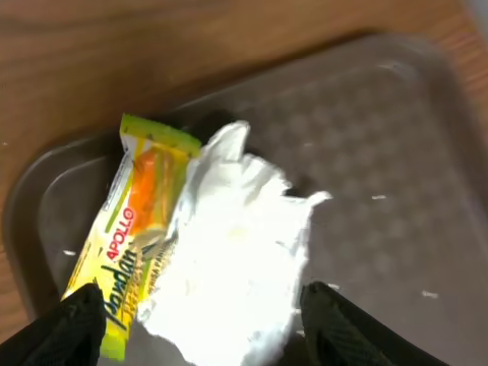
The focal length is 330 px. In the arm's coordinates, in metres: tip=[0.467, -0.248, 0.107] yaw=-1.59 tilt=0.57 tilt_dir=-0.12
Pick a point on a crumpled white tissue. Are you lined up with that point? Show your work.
Crumpled white tissue: at (229, 254)
Spot straight below the gripper: (187, 262)
Offset right in the image ~ 0.024 m
Offset up in the image ~ 0.003 m
Image right, in the arm's axes = (cos(yaw), sin(yaw)) = (cos(-1.59), sin(-1.59)) = (-0.019, -1.000)
Image up, in the arm's axes = (-sin(yaw), cos(yaw)) = (1.000, -0.019)
Move = offset right * image right + offset up * image up = 0.024 * (-0.019, -1.000) + 0.003 * (1.000, -0.019) = (0.003, -0.024) m
Goal = tip + move = (0.467, -0.248) + (0.003, -0.024) = (0.470, -0.272) m
Distance to move = sqrt(0.003**2 + (-0.024)**2) = 0.024 m
Lined up (within 0.02 m)? 0.024 >= 0.02, so no
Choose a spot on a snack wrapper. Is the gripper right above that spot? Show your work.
Snack wrapper: at (132, 229)
Spot straight below the gripper: (187, 262)
Offset right in the image ~ -0.032 m
Offset up in the image ~ 0.018 m
Image right, in the arm's axes = (cos(yaw), sin(yaw)) = (cos(-1.59), sin(-1.59)) = (-0.019, -1.000)
Image up, in the arm's axes = (-sin(yaw), cos(yaw)) = (1.000, -0.019)
Move = offset right * image right + offset up * image up = -0.032 * (-0.019, -1.000) + 0.018 * (1.000, -0.019) = (0.019, 0.032) m
Goal = tip + move = (0.467, -0.248) + (0.019, 0.032) = (0.486, -0.216) m
Distance to move = sqrt(0.019**2 + 0.032**2) = 0.037 m
Lined up (within 0.02 m)? 0.037 >= 0.02, so no
